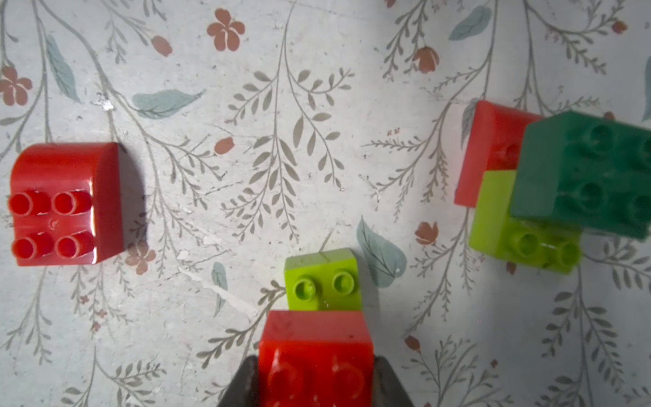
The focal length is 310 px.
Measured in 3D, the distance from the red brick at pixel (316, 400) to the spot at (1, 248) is 0.155 m.
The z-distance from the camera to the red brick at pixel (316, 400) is 0.087 m.
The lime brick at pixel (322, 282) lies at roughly 0.129 m from the camera.
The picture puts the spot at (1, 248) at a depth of 0.134 m.
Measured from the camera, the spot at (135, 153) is 0.136 m away.
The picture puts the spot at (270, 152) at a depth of 0.141 m.
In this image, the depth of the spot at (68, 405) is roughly 0.143 m.
